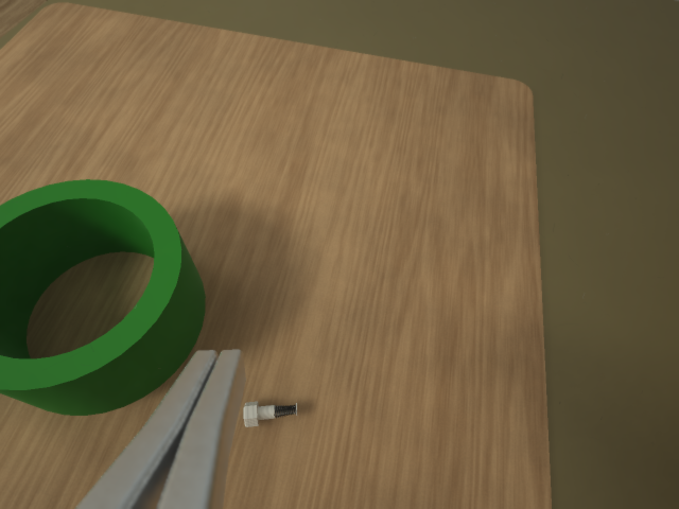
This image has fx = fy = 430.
Looking at the bolt at (266, 413) and the surface at (385, 192), what sits nearer the lens is the bolt at (266, 413).
From where the picture was taken, the surface at (28, 271) is about 21.1 cm away.
The surface at (570, 264) sits 25.2 cm from the camera.
Comparing the surface at (44, 76) and the surface at (345, 350), the more distant object is the surface at (44, 76).
